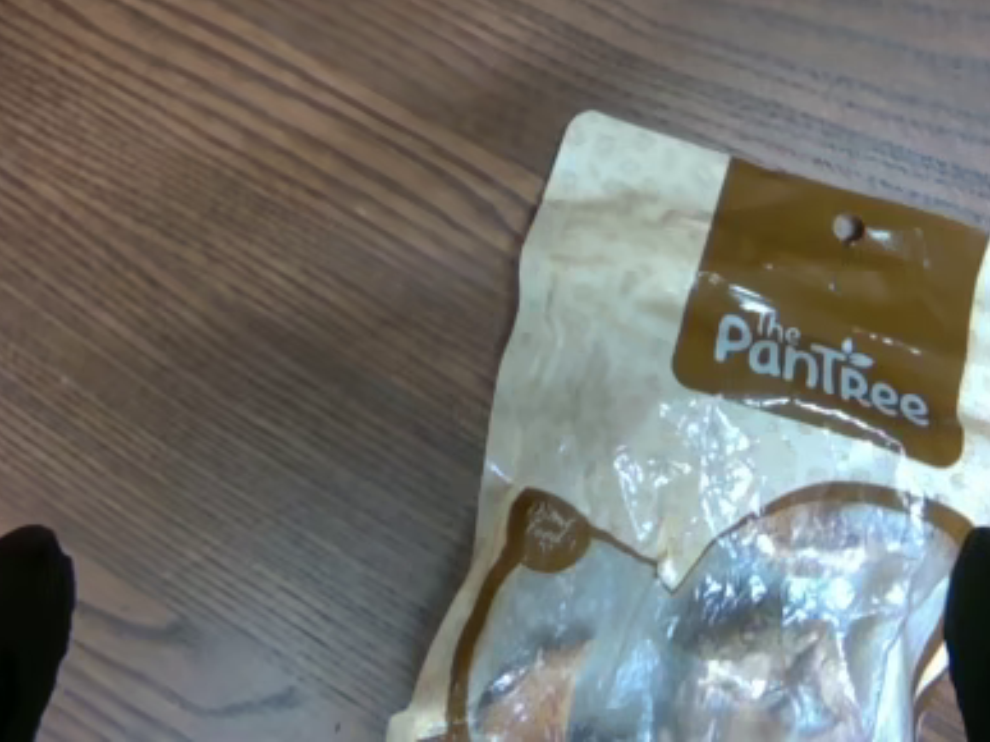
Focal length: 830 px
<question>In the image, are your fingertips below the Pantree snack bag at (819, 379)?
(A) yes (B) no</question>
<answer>(A) yes</answer>
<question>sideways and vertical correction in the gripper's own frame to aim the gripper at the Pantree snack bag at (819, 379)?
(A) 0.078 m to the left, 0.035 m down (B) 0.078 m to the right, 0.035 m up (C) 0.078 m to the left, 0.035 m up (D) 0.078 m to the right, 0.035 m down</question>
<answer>(D) 0.078 m to the right, 0.035 m down</answer>
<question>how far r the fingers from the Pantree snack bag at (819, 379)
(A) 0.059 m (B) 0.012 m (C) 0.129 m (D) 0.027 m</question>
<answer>(C) 0.129 m</answer>
